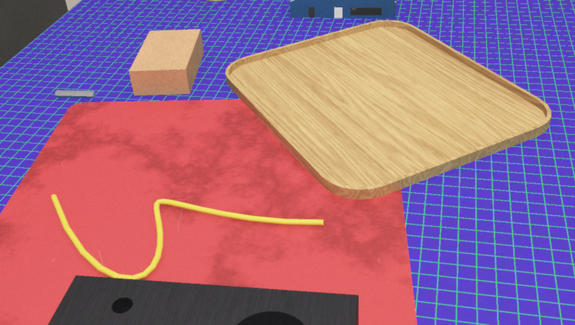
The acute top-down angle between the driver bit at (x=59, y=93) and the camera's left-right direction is 9 degrees.
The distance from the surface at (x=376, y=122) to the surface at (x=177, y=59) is 9 inches.
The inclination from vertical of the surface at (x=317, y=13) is 0 degrees.
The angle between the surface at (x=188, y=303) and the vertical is 90 degrees.
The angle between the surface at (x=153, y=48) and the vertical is 90 degrees.
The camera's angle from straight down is 55 degrees.
